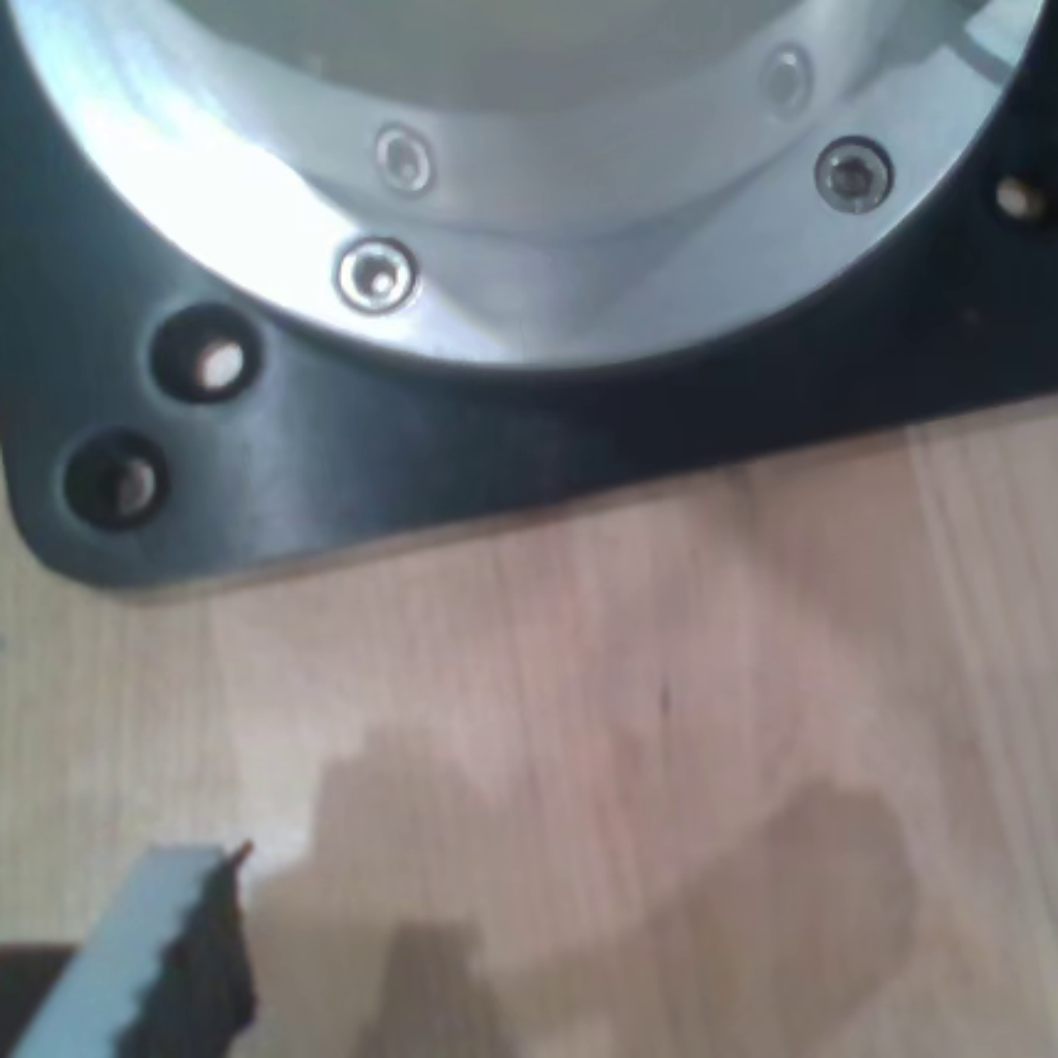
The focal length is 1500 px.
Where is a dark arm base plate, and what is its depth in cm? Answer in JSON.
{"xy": [666, 404], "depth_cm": 17.3}
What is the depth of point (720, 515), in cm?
17.7
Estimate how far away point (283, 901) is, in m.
0.172
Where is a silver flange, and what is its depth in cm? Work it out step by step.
Pixel: (545, 245)
Edges: (55, 108), (956, 164)
Size in the image = sqrt((956 - 55)^2 + (164 - 108)^2) = 903 px
Actual size: about 9.9 cm
Distance = focal length * actual size / size in the image = 1500 * 9.9 / 903 = 16.4 cm
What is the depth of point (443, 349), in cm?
16.3
